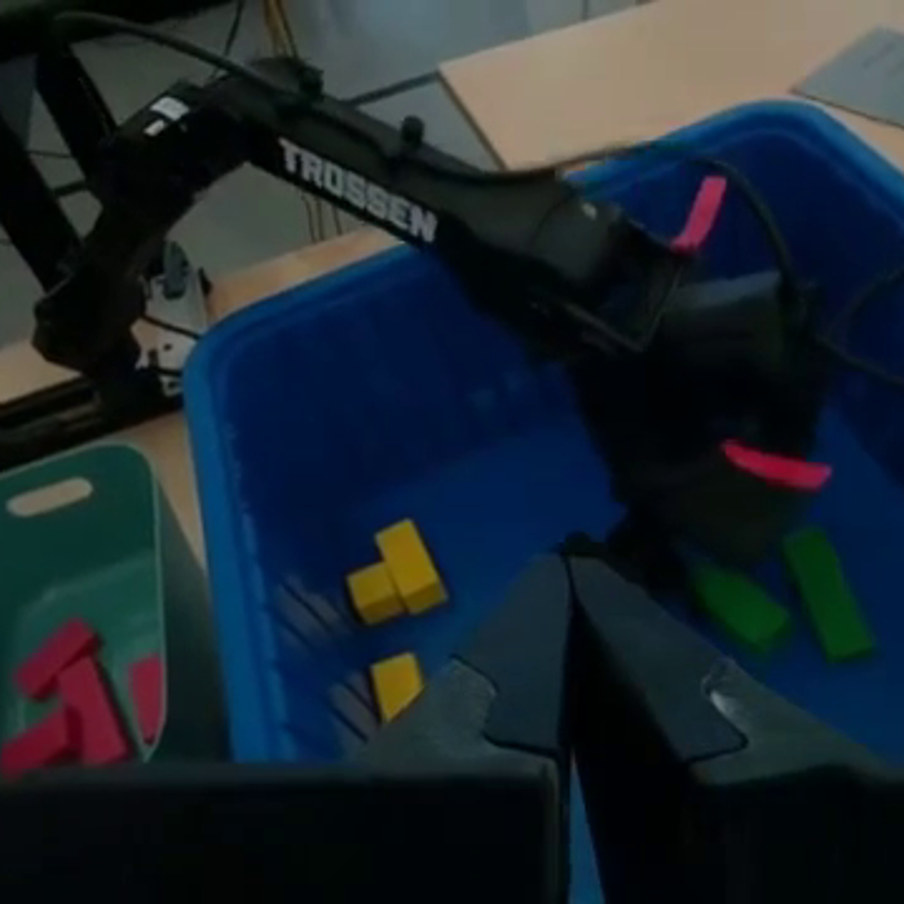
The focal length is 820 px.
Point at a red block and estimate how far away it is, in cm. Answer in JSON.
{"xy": [74, 641], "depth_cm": 60.2}
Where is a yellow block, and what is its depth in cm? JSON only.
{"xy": [415, 576], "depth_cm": 58.1}
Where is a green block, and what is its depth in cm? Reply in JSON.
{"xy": [812, 556], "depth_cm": 54.9}
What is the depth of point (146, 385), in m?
0.749
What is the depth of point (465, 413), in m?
0.631
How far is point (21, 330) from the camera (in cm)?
207.6
